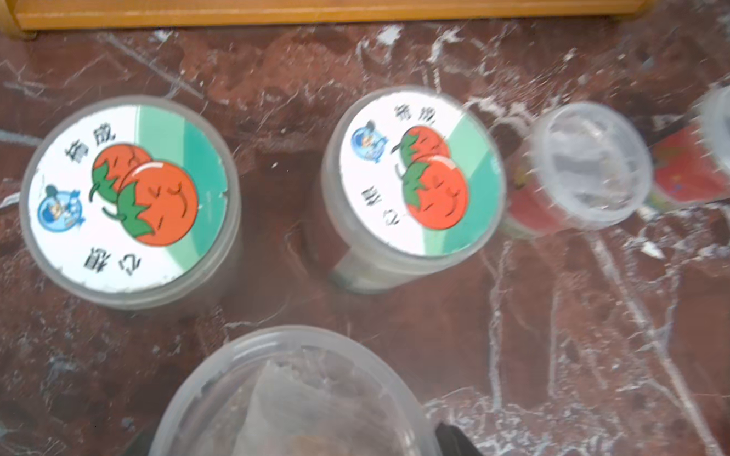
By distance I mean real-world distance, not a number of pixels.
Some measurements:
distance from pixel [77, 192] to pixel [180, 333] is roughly 102mm
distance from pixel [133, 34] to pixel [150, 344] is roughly 203mm
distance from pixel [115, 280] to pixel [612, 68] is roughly 406mm
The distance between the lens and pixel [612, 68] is 360mm.
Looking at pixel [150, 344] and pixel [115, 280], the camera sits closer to pixel [115, 280].
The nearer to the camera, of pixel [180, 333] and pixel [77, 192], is pixel [77, 192].
